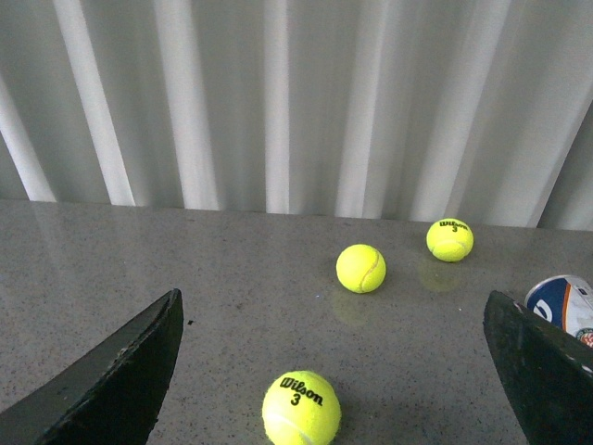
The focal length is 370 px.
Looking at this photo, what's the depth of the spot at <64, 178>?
0.713 meters.
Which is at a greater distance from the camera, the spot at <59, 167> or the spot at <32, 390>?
The spot at <59, 167>.
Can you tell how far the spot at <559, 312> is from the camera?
0.351 meters.
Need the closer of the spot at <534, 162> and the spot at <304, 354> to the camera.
The spot at <304, 354>.
